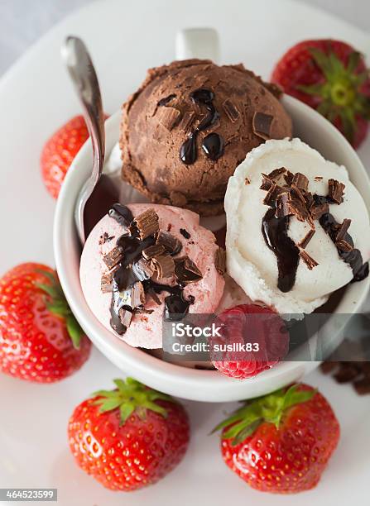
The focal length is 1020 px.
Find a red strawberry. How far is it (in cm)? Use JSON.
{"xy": [281, 439], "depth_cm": 38.0}
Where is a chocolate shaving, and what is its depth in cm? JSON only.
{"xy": [145, 224], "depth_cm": 33.0}
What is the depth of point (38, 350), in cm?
39.3
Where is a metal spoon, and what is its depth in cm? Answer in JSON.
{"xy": [94, 122], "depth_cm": 33.3}
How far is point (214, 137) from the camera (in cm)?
34.5
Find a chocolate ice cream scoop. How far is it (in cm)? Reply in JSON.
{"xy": [196, 131], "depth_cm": 34.5}
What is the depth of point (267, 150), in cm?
34.5
